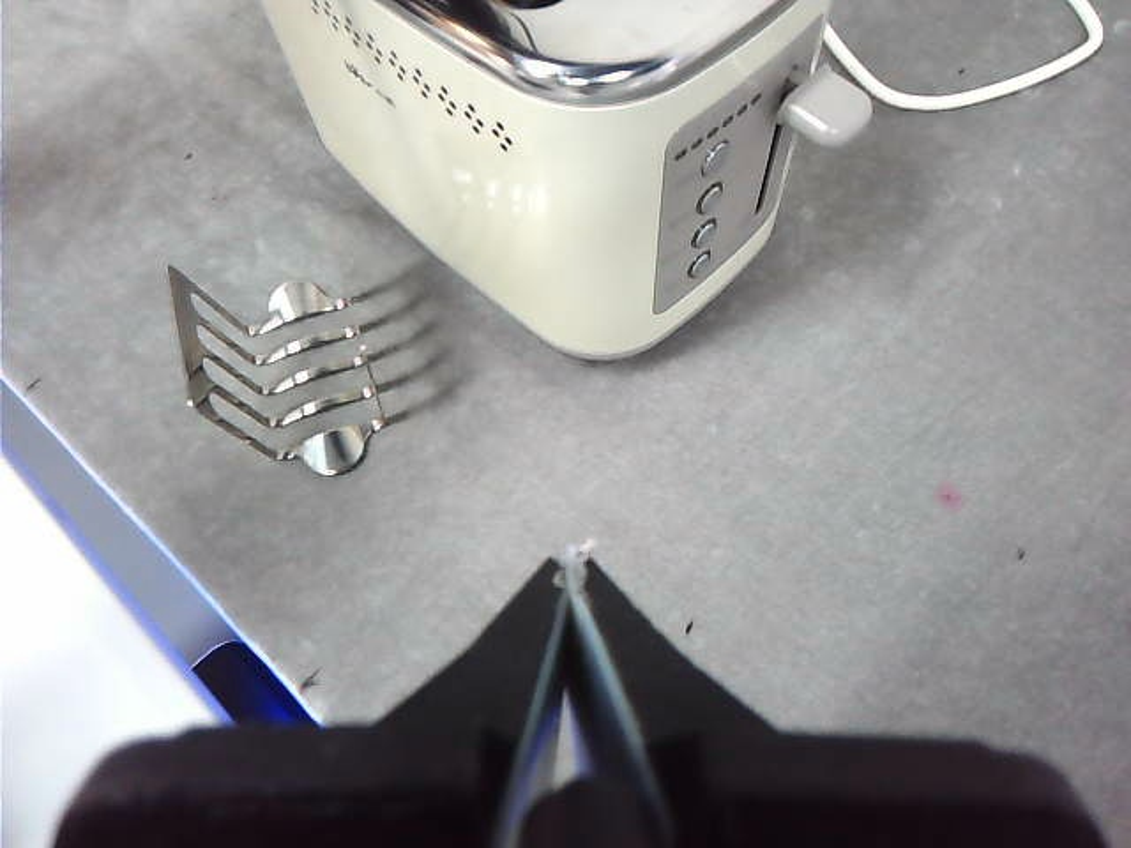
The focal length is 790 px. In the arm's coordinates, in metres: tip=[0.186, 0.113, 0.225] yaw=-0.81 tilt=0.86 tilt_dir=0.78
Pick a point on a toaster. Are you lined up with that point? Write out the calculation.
Toaster: at (587, 154)
Going straight down, the gripper lands at: (581, 736)
Error right in the image: about 0.001 m
Error up in the image: about 0.162 m
Image right, in the arm's axes = (cos(yaw), sin(yaw)) = (cos(-0.81), sin(-0.81)) = (0.689, -0.724)
Image up, in the arm's axes = (-sin(yaw), cos(yaw)) = (0.724, 0.689)
Move = error right * image right + error up * image up = 0.001 * (0.689, -0.724) + 0.162 * (0.724, 0.689) = (0.118, 0.111) m
Goal = tip + move = (0.186, 0.113) + (0.118, 0.111) = (0.304, 0.224) m
Length of the move = sqrt(0.118^2 + 0.111^2) = 0.162 m
Lined up (within 0.02 m)? 0.162 >= 0.02, so no
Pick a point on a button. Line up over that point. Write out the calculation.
Button: at (713, 195)
Going straight down, the gripper lands at: (581, 736)
Error right in the image: about 0.051 m
Error up in the image: about 0.187 m
Image right, in the arm's axes = (cos(yaw), sin(yaw)) = (cos(-0.81), sin(-0.81)) = (0.689, -0.724)
Image up, in the arm's axes = (-sin(yaw), cos(yaw)) = (0.724, 0.689)
Move = error right * image right + error up * image up = 0.051 * (0.689, -0.724) + 0.187 * (0.724, 0.689) = (0.171, 0.092) m
Goal = tip + move = (0.186, 0.113) + (0.171, 0.092) = (0.357, 0.205) m
Length of the move = sqrt(0.171^2 + 0.092^2) = 0.194 m
Lined up already (within 0.02 m)? 0.194 >= 0.02, so no
